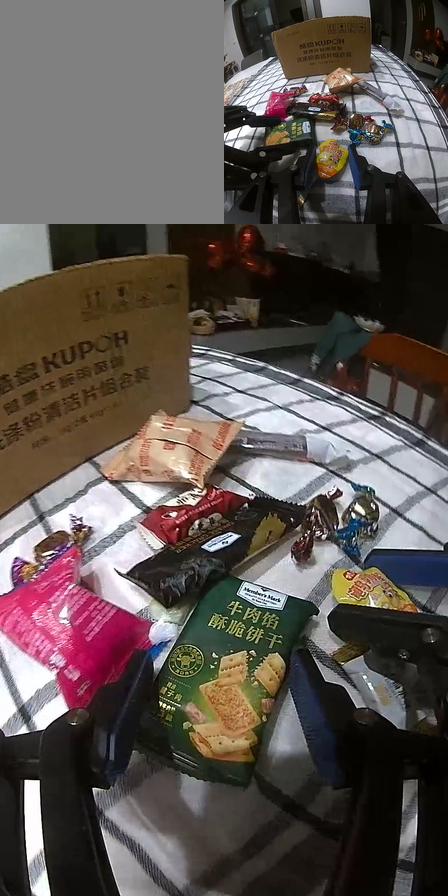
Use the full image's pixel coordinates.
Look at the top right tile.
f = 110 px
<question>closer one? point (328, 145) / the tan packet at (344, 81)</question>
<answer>point (328, 145)</answer>
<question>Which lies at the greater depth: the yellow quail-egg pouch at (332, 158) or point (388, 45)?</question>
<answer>Probably point (388, 45).</answer>
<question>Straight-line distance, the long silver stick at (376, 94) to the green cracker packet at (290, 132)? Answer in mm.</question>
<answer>About 153 mm, straight-line.</answer>
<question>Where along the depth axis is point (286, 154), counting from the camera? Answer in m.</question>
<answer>It's about 0.107 m away.</answer>
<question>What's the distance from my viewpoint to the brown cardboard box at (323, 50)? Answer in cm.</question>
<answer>21.5 cm from the camera.</answer>
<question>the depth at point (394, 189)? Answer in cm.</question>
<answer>That's 5.3 cm.</answer>
